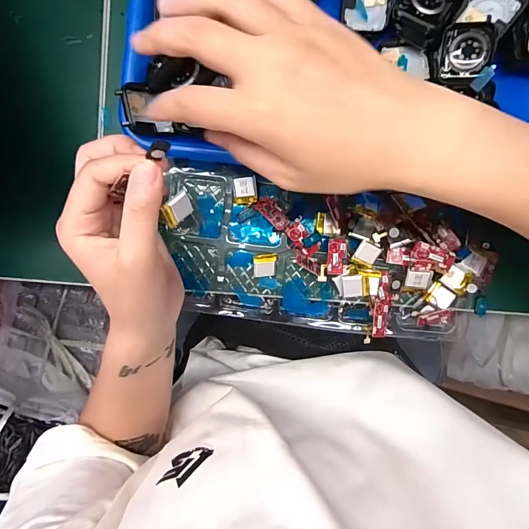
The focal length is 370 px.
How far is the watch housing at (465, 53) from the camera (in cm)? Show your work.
Opposite edges: (465, 22), (465, 83)
Physical size: about 4.3 cm
Apparent size = 83 - 22 = 61 px
Depth = focal length * physical size / apparent size = 370 * 4.3 / 61 = 26.1 cm
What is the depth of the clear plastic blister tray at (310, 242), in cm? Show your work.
Opposite edges: (161, 231), (489, 281)
Physical size: about 26.6 cm
Apparent size = sqrt((489 - 161)^2 + (281 - 231)^2) = 332 px
Depth = focal length * physical size / apparent size = 370 * 26.6 / 332 = 29.6 cm
